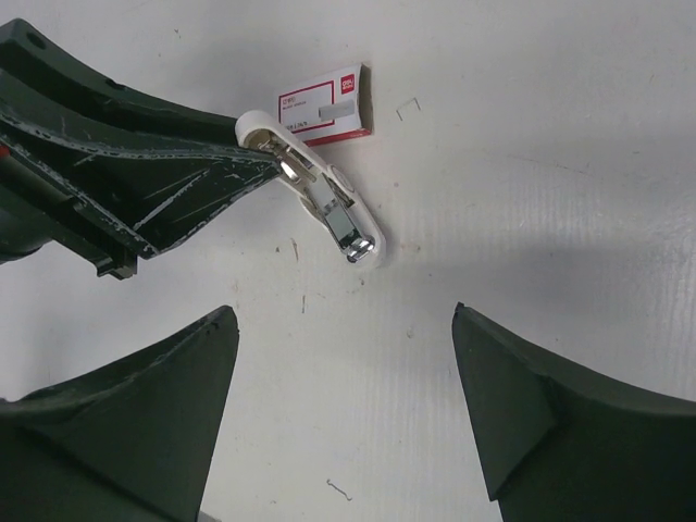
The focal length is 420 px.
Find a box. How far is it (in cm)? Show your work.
Location: (324, 109)
Endpoints: (320, 76), (333, 141)
Size in pixels = √((333 − 320)² + (141 − 76)²) = 66 px
Actual size ≈ 4.0 cm
Depth = focal length × actual size ÷ size in pixels = 420 × 4.0 ÷ 66 = 25.5 cm
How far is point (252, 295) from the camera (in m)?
0.315
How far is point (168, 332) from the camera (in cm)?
37.8
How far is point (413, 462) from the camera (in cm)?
25.0
